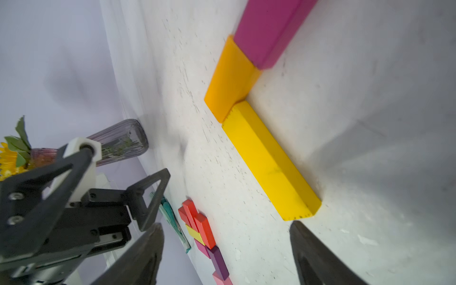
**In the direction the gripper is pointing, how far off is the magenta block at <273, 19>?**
3.5 centimetres

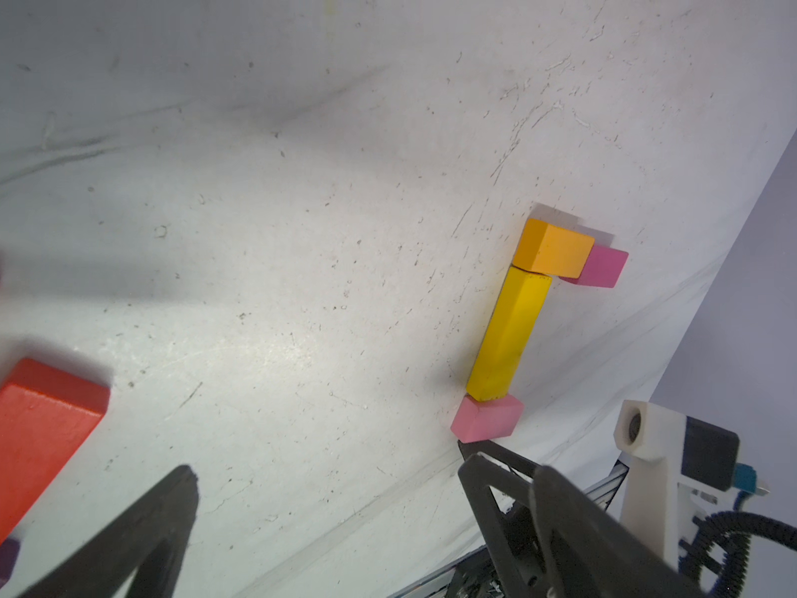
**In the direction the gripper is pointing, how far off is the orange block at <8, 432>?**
1.3 centimetres

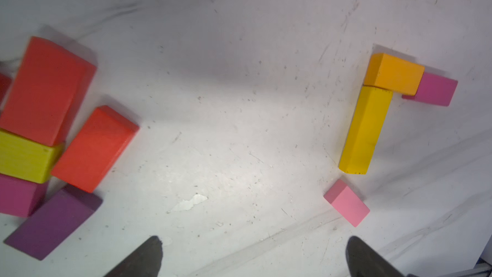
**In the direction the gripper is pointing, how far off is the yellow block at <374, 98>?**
12.7 centimetres

